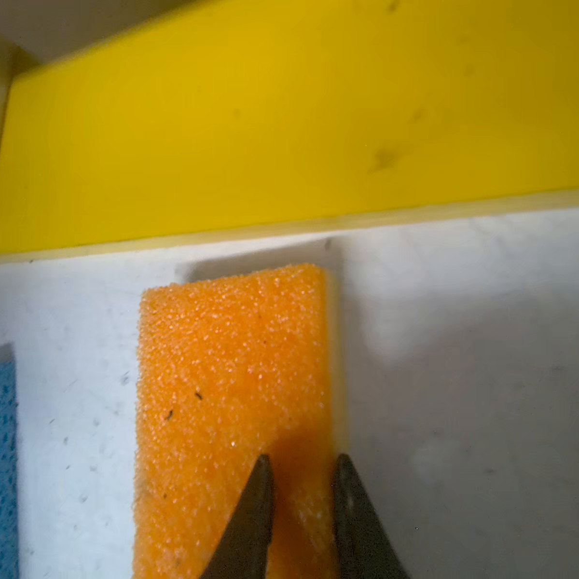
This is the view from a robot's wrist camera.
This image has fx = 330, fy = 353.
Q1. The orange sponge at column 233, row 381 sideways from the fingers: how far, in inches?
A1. That's 0.8 inches left.

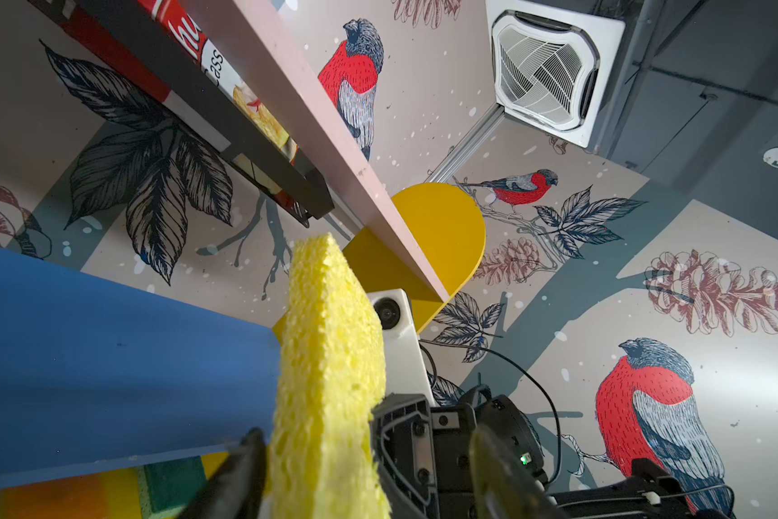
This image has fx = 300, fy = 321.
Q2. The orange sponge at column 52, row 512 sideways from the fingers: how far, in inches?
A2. That's 10.4 inches left.

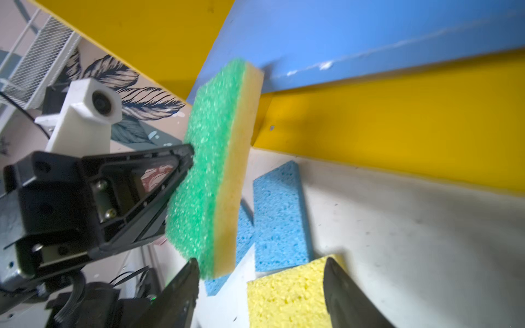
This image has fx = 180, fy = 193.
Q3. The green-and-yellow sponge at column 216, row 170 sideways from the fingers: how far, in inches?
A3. That's 1.0 inches left.

